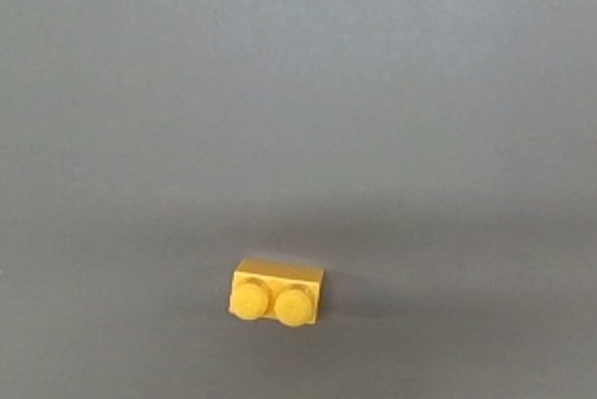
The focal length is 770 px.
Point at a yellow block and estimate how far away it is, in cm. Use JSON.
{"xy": [276, 294], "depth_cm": 54.9}
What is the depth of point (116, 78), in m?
0.569
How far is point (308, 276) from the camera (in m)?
0.565
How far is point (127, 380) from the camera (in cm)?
59.4
